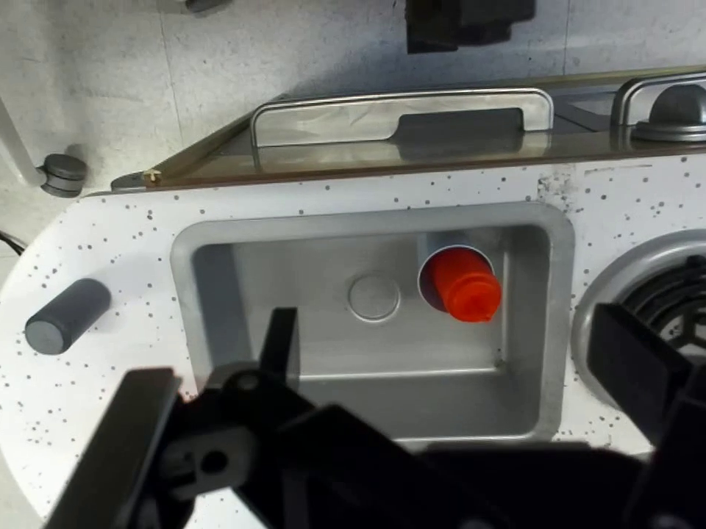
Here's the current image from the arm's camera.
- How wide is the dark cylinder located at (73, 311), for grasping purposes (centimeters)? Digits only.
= 2.7
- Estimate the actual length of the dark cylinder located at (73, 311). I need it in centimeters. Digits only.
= 5.7
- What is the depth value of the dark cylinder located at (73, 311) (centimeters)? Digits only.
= 32.5
